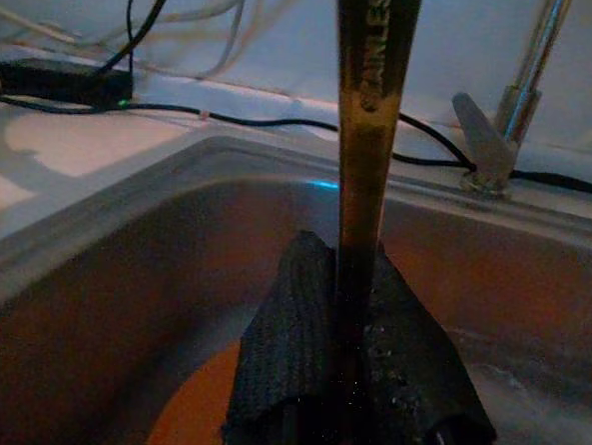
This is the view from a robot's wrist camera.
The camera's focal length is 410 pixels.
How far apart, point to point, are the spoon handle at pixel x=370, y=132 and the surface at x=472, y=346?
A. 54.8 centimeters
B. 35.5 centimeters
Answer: B
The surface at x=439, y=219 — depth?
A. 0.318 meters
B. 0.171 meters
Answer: A
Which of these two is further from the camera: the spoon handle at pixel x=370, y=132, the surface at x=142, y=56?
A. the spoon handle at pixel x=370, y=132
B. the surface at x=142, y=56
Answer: B
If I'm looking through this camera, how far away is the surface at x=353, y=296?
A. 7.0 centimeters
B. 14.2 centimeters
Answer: A
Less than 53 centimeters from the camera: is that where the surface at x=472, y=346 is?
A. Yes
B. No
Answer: A
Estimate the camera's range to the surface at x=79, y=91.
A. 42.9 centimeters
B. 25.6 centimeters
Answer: A
